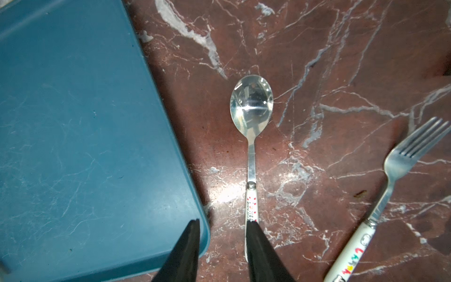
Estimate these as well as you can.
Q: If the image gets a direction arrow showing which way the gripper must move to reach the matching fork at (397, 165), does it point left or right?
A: right
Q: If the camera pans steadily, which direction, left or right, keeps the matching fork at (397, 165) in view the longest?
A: right
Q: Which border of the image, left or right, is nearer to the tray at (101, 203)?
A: left
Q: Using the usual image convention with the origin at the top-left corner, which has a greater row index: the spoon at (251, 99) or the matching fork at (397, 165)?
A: the matching fork
